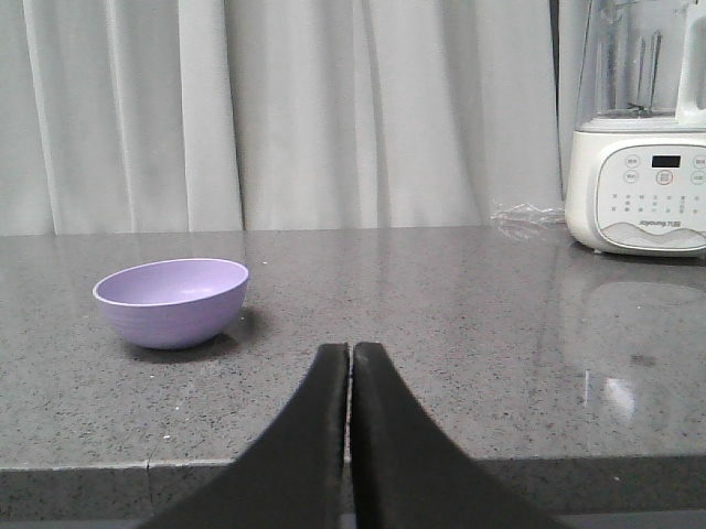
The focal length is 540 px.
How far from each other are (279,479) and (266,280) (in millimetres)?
623

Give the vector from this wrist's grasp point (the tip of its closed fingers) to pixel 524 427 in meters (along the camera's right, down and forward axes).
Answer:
(0.114, 0.090, 0.248)

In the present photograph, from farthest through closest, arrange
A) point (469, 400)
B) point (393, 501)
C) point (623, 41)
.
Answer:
1. point (623, 41)
2. point (469, 400)
3. point (393, 501)

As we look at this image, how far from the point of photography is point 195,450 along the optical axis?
1.152 ft

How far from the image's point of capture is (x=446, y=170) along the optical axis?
0.937 meters

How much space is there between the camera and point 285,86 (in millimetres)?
923

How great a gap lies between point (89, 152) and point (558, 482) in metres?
0.875

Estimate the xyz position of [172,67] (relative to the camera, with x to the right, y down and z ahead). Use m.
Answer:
(-0.295, -0.295, 0.908)

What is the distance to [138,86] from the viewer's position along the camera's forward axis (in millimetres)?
896

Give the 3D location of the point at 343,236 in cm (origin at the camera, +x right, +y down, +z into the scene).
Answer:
(-1.5, -1.8, 90.3)

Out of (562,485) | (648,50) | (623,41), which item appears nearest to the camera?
(562,485)

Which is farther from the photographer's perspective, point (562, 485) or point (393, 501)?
point (562, 485)

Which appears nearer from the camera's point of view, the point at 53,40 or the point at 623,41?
the point at 623,41

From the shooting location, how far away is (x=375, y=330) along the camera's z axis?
1.734ft

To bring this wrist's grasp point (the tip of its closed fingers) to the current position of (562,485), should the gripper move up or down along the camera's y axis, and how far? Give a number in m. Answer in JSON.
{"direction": "down", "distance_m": 0.117}

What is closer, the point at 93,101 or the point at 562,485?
the point at 562,485

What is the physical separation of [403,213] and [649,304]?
464mm

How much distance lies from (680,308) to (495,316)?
190 mm

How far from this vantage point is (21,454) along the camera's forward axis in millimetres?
351

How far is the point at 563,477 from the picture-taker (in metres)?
0.342

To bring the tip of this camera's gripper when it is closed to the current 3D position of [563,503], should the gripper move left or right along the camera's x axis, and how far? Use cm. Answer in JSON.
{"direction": "right", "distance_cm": 13.1}

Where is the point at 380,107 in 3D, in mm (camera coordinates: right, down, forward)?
(46, -238, 934)

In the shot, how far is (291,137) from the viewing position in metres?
0.938

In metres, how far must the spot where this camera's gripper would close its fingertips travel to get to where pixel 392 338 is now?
0.393

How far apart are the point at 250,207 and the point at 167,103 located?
0.219 metres

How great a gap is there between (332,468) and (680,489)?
0.363 metres

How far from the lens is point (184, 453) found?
0.348 m
